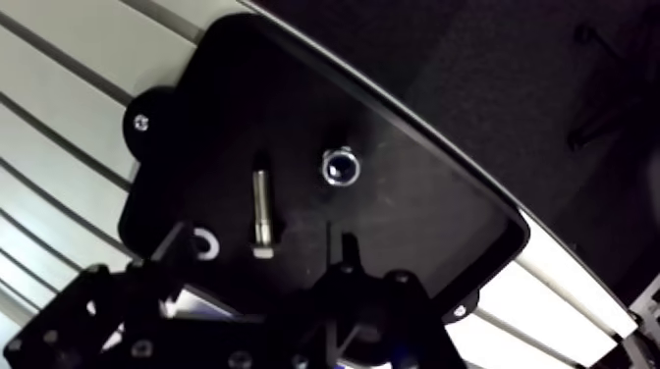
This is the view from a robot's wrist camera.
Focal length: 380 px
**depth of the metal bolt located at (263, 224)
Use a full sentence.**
Measured from the camera, the metal bolt located at (263, 224) is 19.2 cm away.

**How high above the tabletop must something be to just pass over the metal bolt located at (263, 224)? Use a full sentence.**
The top of the metal bolt located at (263, 224) is 2.3 cm above the tabletop.

